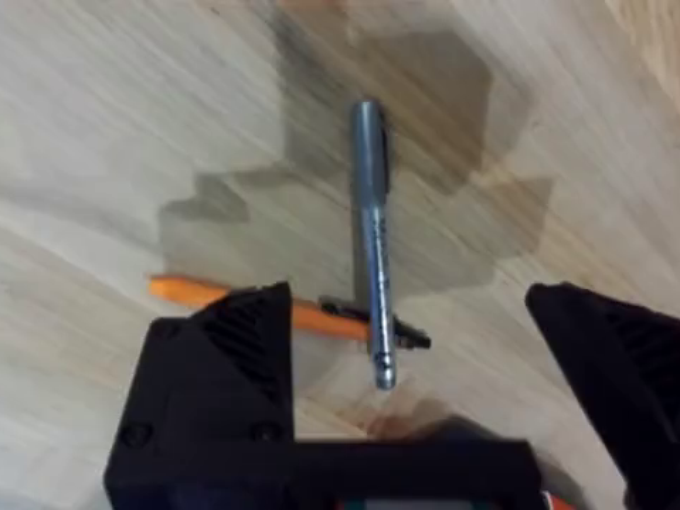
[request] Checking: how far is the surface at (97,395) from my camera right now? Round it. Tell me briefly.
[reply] Relative to the camera, the surface at (97,395) sits at a depth of 10 inches.
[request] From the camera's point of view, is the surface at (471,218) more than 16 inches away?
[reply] No
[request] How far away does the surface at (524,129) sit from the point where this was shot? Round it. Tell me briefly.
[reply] The surface at (524,129) appears at a camera distance of 10 inches.
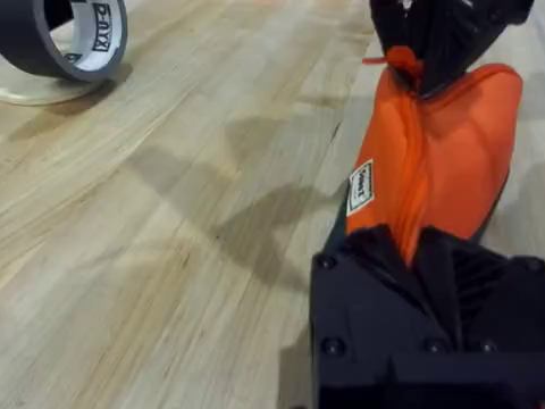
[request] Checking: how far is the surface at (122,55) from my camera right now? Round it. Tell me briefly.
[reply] Relative to the camera, the surface at (122,55) sits at a depth of 15 inches.
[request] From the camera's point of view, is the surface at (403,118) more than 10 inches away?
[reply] No
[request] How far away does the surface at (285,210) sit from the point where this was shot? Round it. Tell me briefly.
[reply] The surface at (285,210) appears at a camera distance of 11 inches.
